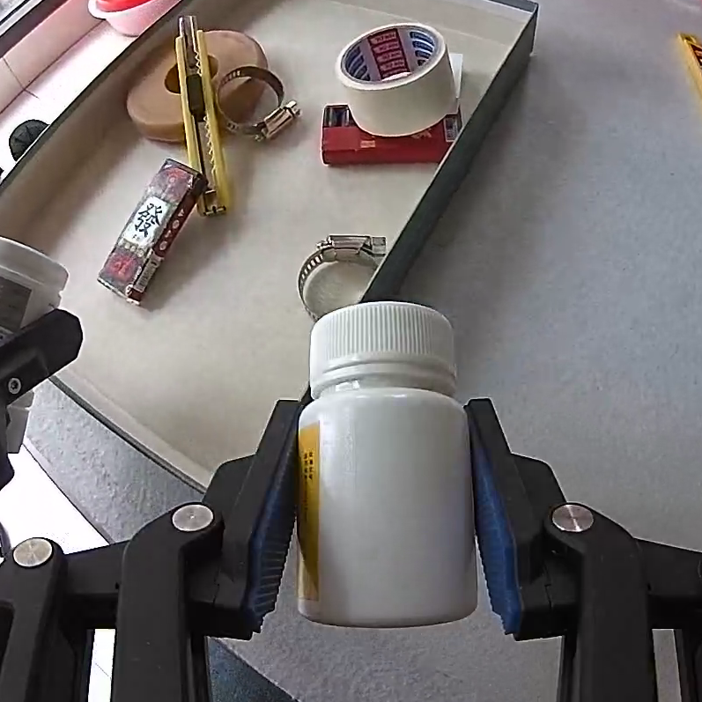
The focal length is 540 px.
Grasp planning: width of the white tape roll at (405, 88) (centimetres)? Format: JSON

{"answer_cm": 4.8}

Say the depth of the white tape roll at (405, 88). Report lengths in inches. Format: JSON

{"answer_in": 8.6}

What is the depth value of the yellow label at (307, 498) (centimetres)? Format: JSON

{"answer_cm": 9.4}

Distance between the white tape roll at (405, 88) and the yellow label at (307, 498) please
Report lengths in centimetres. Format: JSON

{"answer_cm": 17.5}

